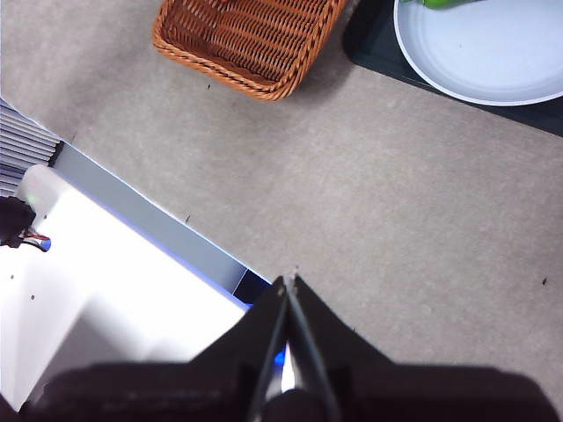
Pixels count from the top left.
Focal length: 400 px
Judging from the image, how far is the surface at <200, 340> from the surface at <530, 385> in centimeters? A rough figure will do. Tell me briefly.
~39 centimeters

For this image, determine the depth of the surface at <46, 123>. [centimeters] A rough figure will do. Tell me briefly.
Roughly 55 centimeters.

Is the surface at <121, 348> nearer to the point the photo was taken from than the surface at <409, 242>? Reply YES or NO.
NO

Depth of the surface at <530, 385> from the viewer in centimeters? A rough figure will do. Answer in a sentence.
Its depth is about 6 centimeters.

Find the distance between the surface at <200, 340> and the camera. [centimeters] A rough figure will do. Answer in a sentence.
It's 41 centimeters away.

